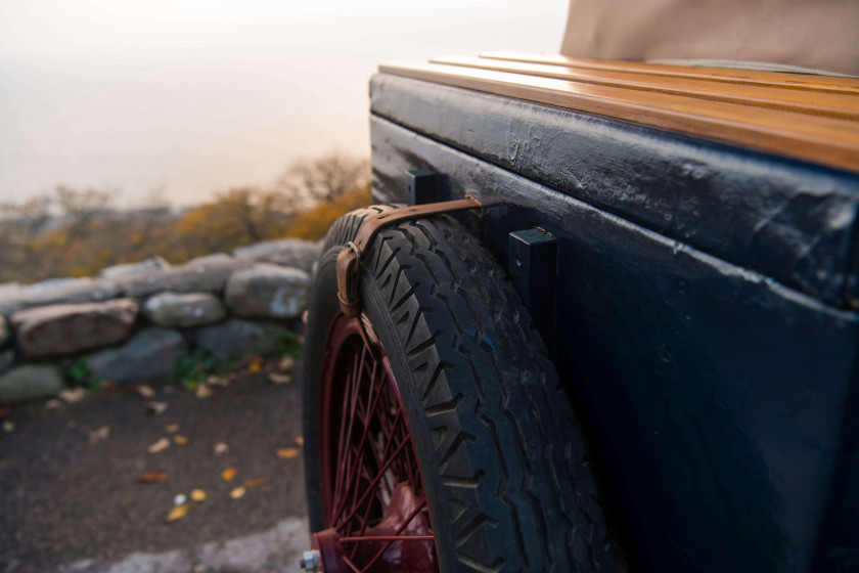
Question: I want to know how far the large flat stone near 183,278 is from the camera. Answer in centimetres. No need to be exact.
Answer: 267

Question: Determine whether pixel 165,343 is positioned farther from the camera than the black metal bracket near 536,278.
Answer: yep

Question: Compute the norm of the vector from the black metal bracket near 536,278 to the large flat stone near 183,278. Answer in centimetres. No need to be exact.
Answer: 190

